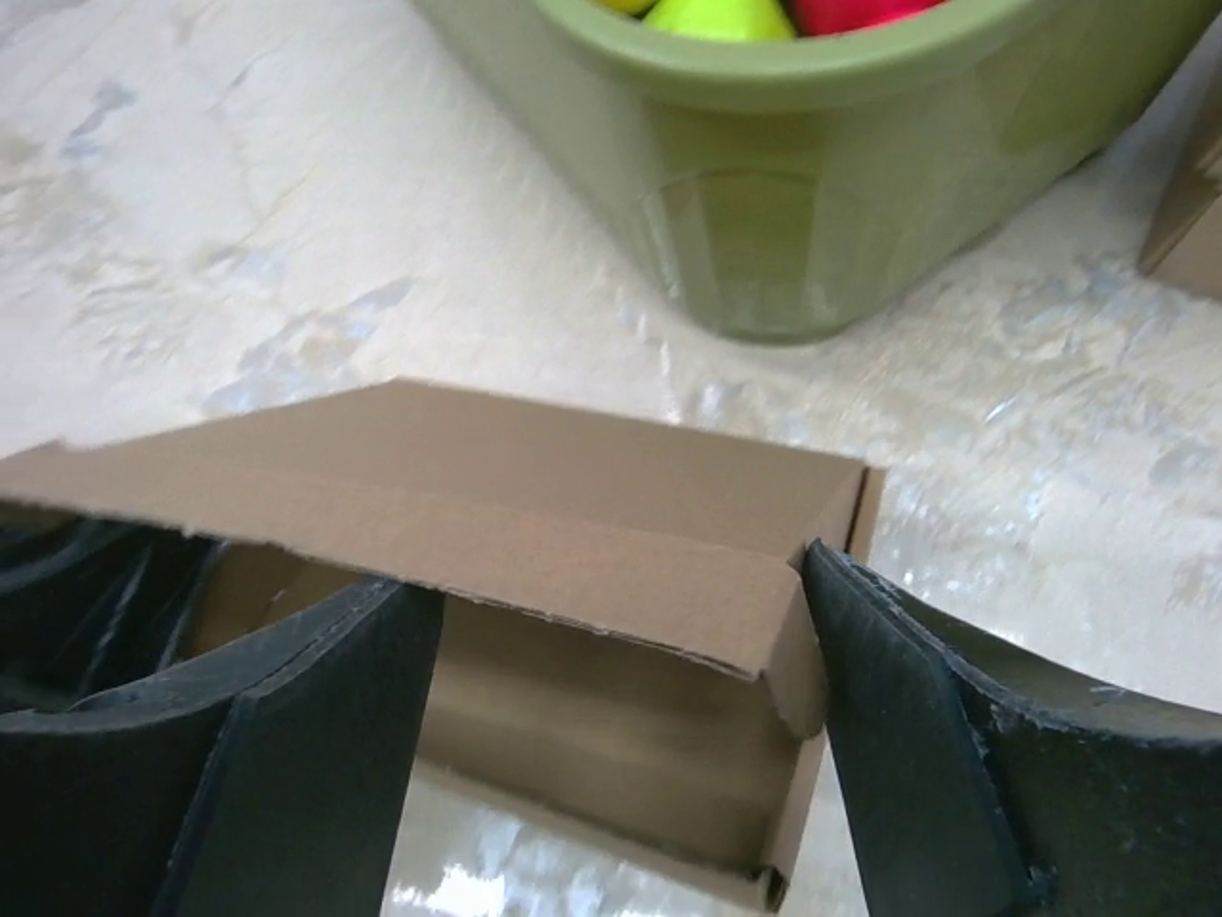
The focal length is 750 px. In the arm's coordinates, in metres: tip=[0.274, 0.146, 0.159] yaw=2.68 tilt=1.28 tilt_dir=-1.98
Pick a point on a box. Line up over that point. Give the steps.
Box: pixel (1180, 249)
Where the gripper would land: (619, 560)
Gap right in the image ≈ 0.191 m
Gap up in the image ≈ 0.142 m
Image right, in the arm's axes = (cos(yaw), sin(yaw)) = (cos(2.68), sin(2.68)) = (-0.895, 0.445)
Image up, in the arm's axes = (-sin(yaw), cos(yaw)) = (-0.445, -0.895)
Move = gap right × image right + gap up × image up = 0.191 × (-0.895, 0.445) + 0.142 × (-0.445, -0.895) = (-0.234, -0.042) m
Target = tip + move = (0.274, 0.146) + (-0.234, -0.042) = (0.040, 0.104) m
Length of the move = √((-0.234)² + (-0.042)²) = 0.238 m
Lined up to begin with (within 0.02 m)? 0.238 ≥ 0.02, so no
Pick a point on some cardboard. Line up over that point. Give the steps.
Cardboard: pixel (631, 677)
Where the gripper would land: (619, 560)
Gap right in the image ≈ -0.018 m
Gap up in the image ≈ -0.009 m
Image right, in the arm's axes = (cos(yaw), sin(yaw)) = (cos(2.68), sin(2.68)) = (-0.895, 0.445)
Image up, in the arm's axes = (-sin(yaw), cos(yaw)) = (-0.445, -0.895)
Move = gap right × image right + gap up × image up = -0.018 × (-0.895, 0.445) + (-0.009) × (-0.445, -0.895) = (0.020, 0.000) m
Target = tip + move = (0.274, 0.146) + (0.020, 0.000) = (0.294, 0.146) m
Length of the move = √(0.020² + 0.000²) = 0.02000 m
Lined up to begin with (within 0.02 m)? 0.02000 ≥ 0.02, so no
